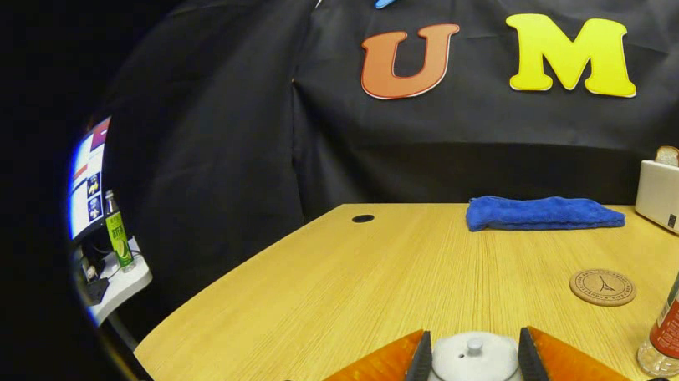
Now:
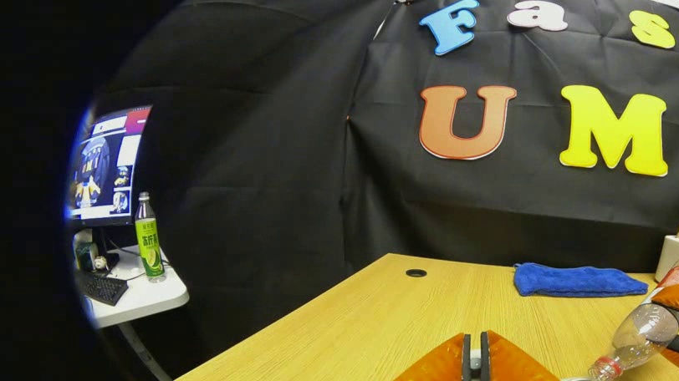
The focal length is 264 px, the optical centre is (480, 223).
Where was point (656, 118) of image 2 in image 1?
[617, 40]
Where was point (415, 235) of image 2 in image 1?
[367, 181]
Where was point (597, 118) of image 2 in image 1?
[548, 42]
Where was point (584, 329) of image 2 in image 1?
[536, 265]
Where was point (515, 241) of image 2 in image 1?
[473, 176]
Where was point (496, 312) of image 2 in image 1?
[434, 253]
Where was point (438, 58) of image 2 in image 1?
[379, 11]
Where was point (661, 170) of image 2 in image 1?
[629, 91]
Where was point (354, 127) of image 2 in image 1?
[299, 87]
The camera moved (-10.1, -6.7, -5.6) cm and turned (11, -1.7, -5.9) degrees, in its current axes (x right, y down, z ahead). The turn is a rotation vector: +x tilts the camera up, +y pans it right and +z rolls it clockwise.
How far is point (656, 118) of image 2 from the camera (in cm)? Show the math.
Match in image 1: (617, 40)
Lens distortion: too large to triangulate
Estimated depth ≈ 63.9 cm
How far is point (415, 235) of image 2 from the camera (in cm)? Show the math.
Match in image 1: (367, 181)
Lens distortion: too large to triangulate
Estimated depth ≈ 82.6 cm
